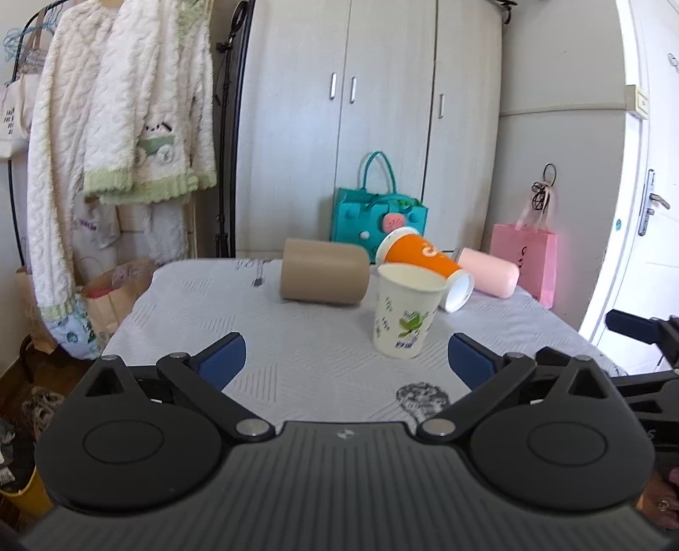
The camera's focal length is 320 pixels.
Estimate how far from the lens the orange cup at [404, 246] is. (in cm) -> 45.3 centimeters
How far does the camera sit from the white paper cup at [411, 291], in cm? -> 27.4 centimeters
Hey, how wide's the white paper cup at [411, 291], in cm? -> 5.7 centimeters
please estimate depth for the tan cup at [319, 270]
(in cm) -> 36.7 centimeters
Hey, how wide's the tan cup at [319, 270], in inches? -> 4.1 inches
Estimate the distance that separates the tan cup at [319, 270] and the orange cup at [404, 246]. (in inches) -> 5.8 inches
